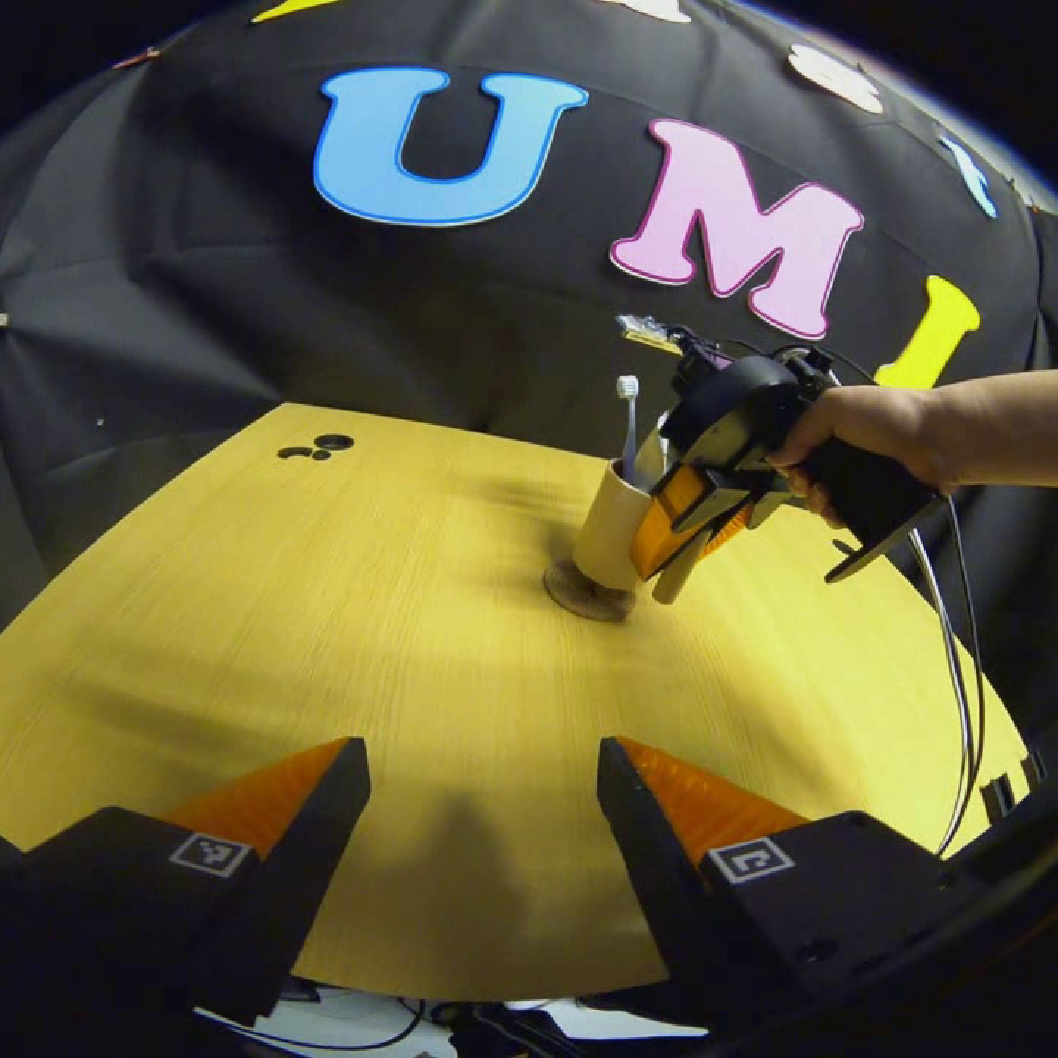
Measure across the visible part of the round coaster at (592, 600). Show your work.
Real size ≈ 8.3 cm
Opposite edges: (546, 573), (626, 614)
Apparent size = √((626 - 546)² + (614 - 573)²) = 90 px
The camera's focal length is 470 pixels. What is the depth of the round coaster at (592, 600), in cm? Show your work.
Distance from the camera = focal length × real size / apparent size = 470 × 8.3 / 90 = 43.3 cm
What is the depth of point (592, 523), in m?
0.377
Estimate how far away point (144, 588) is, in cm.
29.5
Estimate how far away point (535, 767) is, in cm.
25.1
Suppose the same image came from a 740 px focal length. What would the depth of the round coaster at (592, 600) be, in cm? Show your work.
Distance from the camera = focal length × real size / apparent size = 740 × 8.3 / 90 = 68.2 cm
